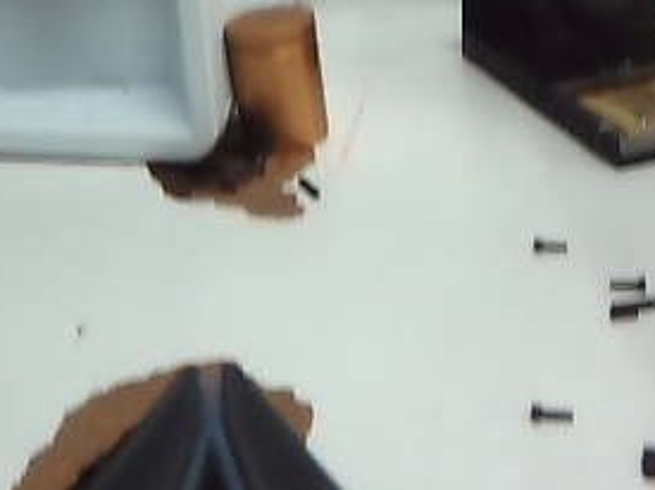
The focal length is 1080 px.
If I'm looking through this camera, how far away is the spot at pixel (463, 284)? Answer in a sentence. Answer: Looking through the camera, the spot at pixel (463, 284) is about 45 cm away.
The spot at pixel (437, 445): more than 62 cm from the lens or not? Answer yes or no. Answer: No.
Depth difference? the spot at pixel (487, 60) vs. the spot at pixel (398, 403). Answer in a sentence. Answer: The camera's distance to the spot at pixel (487, 60) is greater than its distance to the spot at pixel (398, 403) by 23 cm.
